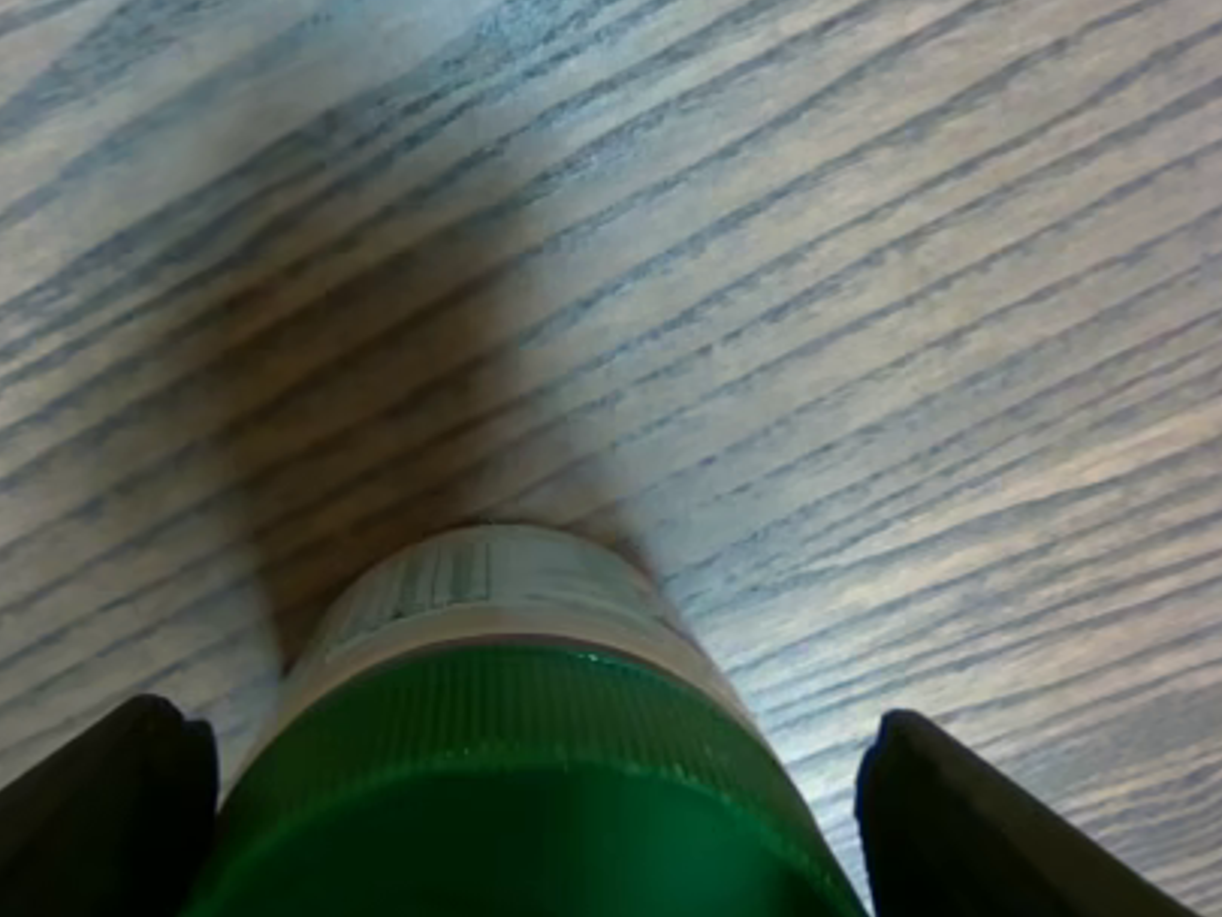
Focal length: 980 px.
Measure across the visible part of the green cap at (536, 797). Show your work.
Real size ≈ 5.2 cm
Opposite edges: (230, 797), (801, 797)
Size in pixels = 801 − 230 = 571 px
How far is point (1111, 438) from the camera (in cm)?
16.6
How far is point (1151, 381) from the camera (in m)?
0.165
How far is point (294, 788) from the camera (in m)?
0.080
